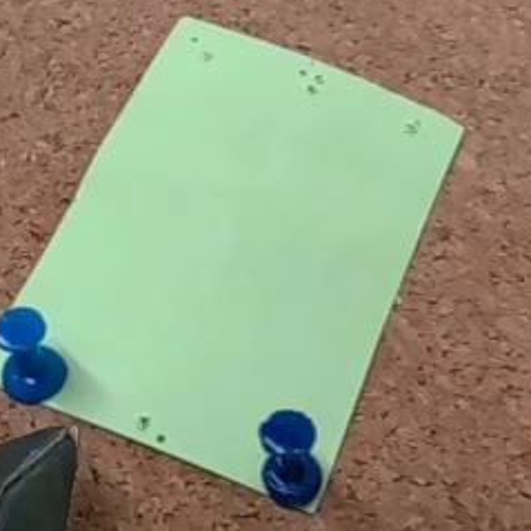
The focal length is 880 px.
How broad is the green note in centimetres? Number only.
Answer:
5.0
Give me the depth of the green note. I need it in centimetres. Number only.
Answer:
12.7
